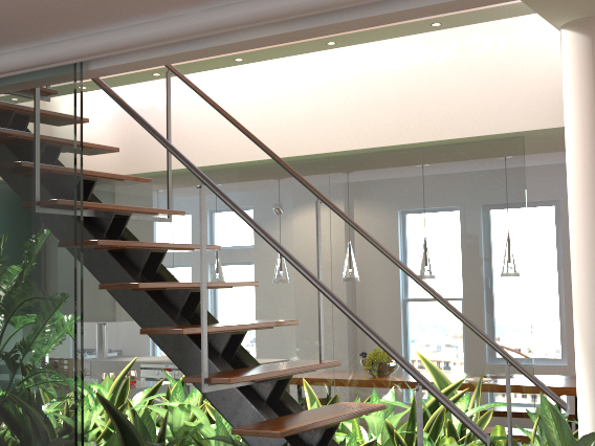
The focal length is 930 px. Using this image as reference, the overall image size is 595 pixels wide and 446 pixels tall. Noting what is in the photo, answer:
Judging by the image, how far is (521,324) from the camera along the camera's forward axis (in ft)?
16.0

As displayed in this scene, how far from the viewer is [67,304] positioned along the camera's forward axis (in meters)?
3.21

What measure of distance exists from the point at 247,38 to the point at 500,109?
2.27 m

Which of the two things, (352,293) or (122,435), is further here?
(352,293)

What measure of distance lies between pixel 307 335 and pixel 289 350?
0.16 metres

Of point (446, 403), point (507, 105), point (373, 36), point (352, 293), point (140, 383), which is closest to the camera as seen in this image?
point (446, 403)

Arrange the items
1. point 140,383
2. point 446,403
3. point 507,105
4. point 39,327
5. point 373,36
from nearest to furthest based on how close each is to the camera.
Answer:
point 446,403 → point 39,327 → point 373,36 → point 507,105 → point 140,383

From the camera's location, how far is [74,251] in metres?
3.21

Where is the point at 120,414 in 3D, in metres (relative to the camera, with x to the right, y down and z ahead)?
(-0.70, 0.76, 3.72)

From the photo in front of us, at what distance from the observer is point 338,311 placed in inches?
215

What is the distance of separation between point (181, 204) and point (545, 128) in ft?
8.19

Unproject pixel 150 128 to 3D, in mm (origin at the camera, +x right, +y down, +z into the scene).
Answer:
(-530, -342, 3351)

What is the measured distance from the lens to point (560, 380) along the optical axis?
7386 millimetres

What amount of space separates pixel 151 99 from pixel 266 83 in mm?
911

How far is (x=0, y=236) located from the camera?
134 inches

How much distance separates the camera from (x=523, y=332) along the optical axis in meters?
4.88

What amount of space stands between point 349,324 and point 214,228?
115 cm

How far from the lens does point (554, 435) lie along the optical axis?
12.1ft

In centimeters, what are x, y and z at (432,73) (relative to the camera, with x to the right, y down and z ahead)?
(74, -82, 507)

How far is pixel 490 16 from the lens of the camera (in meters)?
4.23

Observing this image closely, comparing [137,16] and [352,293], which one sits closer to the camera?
[137,16]

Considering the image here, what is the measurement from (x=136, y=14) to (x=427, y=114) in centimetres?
249
